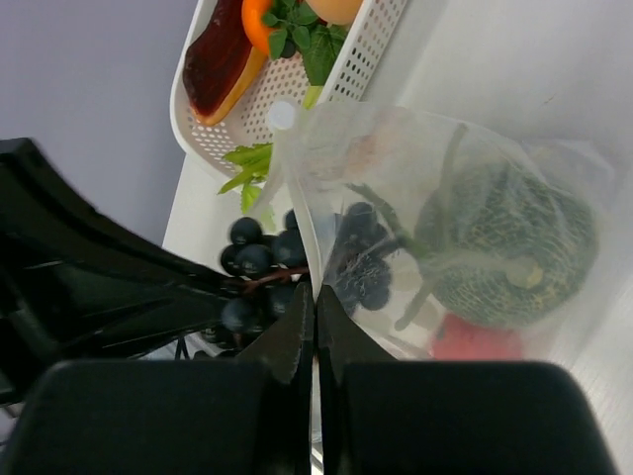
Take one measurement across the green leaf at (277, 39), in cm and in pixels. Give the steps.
Real size ≈ 3.0 cm
Edge pixels: (277, 30), (277, 58)
Size in the image = 58 - 30 = 28 px
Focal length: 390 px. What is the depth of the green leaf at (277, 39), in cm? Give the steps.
Depth = focal length × real size / size in the image = 390 × 3.0 / 28 = 41.8 cm
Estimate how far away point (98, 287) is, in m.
0.169
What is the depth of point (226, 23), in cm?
44.4
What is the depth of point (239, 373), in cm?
3.4
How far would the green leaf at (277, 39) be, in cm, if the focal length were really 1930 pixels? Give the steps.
Depth = focal length × real size / size in the image = 1930 × 3.0 / 28 = 206.8 cm
